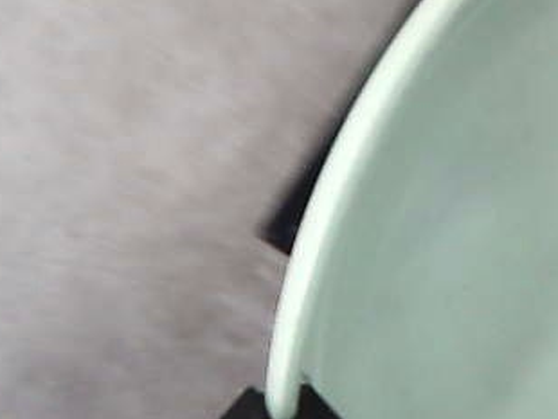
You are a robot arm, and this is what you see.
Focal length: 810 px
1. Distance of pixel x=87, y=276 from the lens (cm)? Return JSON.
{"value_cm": 45.2}
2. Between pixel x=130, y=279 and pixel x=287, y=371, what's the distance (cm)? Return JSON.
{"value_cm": 34.0}
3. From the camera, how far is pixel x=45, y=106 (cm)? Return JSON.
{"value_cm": 50.4}
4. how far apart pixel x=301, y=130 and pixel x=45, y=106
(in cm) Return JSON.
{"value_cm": 18.3}
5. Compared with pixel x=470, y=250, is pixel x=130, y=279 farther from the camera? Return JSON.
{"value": true}
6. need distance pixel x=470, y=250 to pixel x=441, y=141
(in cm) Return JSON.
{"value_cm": 2.5}
